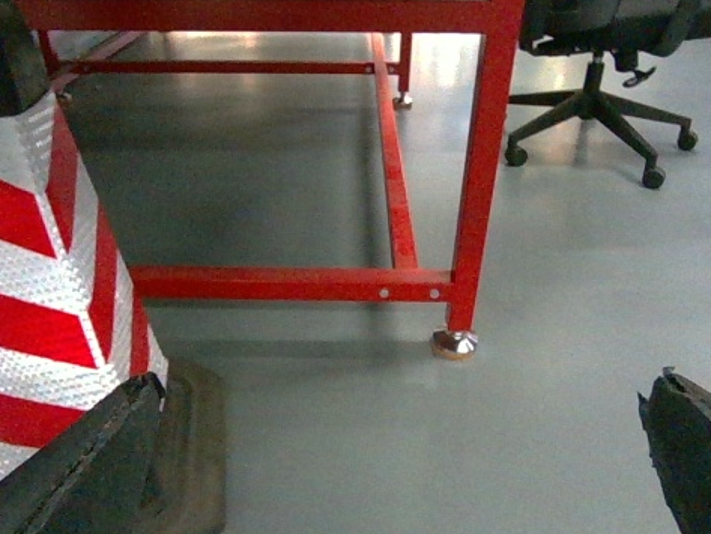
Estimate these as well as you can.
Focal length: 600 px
From the look of it, the surface at x=361, y=221 is 142.8 centimeters from the camera.
The picture puts the surface at x=8, y=121 at a depth of 52.5 centimeters.
From where the picture was taken, the surface at x=605, y=18 is about 147.6 centimeters away.
The camera depth at the surface at x=239, y=477 is 81.7 centimeters.
Seen from the camera, the surface at x=113, y=363 lies at a depth of 66.4 centimeters.
The estimated depth of the surface at x=137, y=351 from the camera is 73.7 centimeters.
Measured point to point, the surface at x=113, y=363 and the surface at x=239, y=477 are 26.0 centimeters apart.
